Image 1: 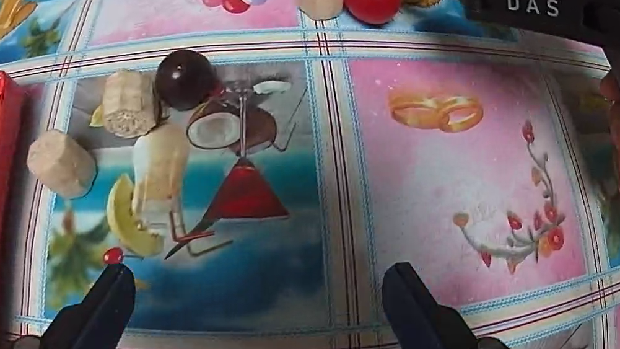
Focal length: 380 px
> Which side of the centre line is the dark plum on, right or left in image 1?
Left.
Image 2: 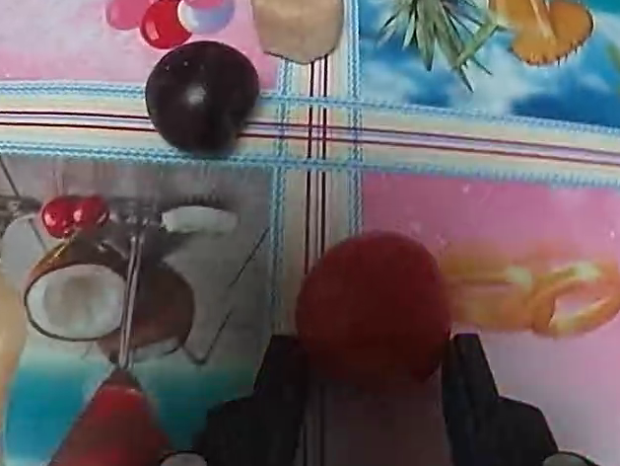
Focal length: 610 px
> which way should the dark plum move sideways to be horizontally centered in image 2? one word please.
Right.
